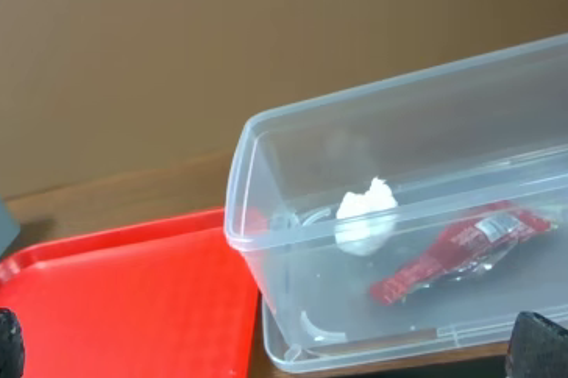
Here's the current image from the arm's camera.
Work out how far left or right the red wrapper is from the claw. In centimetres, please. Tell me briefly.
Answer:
Roughly 10.9 cm right.
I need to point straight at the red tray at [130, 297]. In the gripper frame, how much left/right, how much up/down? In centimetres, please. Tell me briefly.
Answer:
Shift 11.6 cm left and 22.1 cm down.
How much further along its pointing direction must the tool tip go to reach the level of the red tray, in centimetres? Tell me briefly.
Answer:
Still 26.4 cm.
